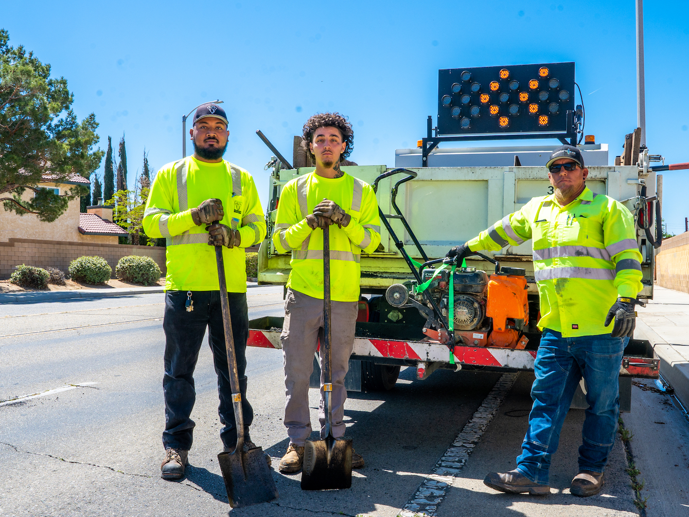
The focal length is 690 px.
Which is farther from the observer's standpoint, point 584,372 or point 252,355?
point 252,355

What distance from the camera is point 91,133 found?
25564 millimetres

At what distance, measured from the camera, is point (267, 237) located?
540 cm

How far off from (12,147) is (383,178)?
70.1 feet

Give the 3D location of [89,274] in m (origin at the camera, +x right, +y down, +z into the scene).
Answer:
(-10.28, 0.63, 27.89)

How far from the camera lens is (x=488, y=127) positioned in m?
8.24

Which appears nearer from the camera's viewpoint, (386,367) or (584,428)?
(584,428)

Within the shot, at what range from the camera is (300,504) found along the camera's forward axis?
11.7 feet

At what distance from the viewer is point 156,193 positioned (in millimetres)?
4114

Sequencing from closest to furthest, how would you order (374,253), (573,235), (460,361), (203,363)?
1. (573,235)
2. (460,361)
3. (374,253)
4. (203,363)

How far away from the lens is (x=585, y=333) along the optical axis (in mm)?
3733

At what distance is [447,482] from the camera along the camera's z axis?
12.9ft

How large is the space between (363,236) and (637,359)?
6.10 ft

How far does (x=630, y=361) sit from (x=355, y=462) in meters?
1.81

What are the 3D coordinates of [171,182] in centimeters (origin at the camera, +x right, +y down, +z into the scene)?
(-103, -45, 412)

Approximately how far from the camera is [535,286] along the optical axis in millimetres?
4899

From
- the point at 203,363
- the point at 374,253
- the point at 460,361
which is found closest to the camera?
the point at 460,361

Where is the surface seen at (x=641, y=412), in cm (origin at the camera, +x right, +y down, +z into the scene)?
(266, 138, 608)

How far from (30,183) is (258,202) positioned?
22.1 metres

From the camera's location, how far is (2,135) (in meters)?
23.2

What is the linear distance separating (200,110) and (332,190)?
0.93 m

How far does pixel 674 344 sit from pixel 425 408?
5.20 m

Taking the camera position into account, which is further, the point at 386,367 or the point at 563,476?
the point at 386,367
